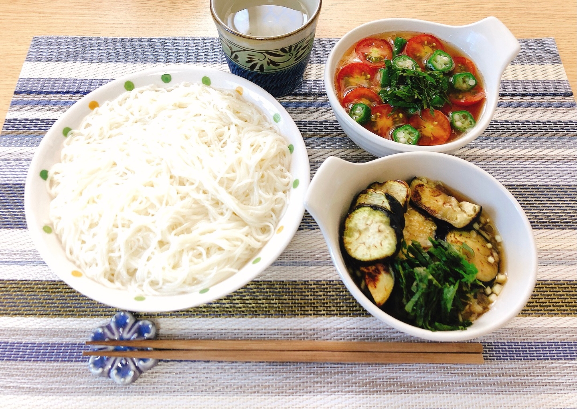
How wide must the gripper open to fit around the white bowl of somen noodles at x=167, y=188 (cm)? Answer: 19.2 centimeters, roughly.
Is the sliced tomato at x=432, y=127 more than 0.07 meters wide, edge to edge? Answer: no
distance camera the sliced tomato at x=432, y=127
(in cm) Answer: I'd say 30.0 centimeters.
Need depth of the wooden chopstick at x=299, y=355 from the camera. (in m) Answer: Around 0.263 meters.
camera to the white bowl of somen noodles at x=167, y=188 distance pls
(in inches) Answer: Looks like 11.0 inches.
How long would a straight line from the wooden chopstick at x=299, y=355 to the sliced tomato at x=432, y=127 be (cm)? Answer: They're about 18.0 centimeters apart.
